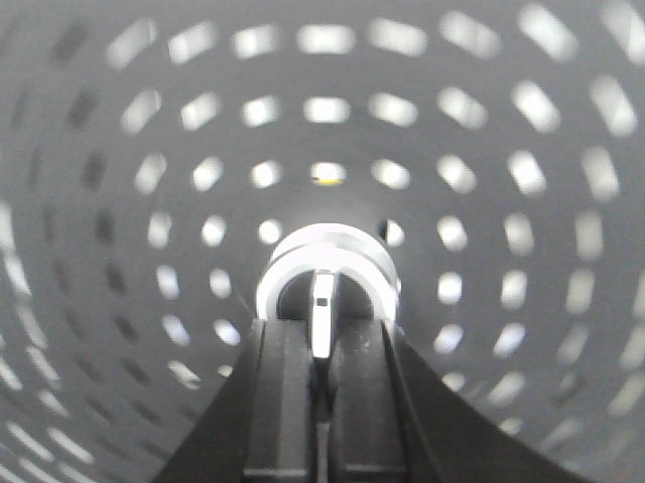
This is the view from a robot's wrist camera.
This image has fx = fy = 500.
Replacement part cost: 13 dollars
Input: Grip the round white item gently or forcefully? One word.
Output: Gently
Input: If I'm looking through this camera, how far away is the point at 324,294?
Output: Roughly 11.2cm.
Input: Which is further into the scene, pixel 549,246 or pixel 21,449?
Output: Pixel 21,449 is deeper.
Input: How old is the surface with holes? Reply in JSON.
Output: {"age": null, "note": "can't tell from the photo"}
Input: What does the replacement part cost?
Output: The replacement part costs 13 dollars.
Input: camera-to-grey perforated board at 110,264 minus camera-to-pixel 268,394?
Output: It's 5.8cm deeper.
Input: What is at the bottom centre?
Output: It is the gripper's pair of dark jaws.
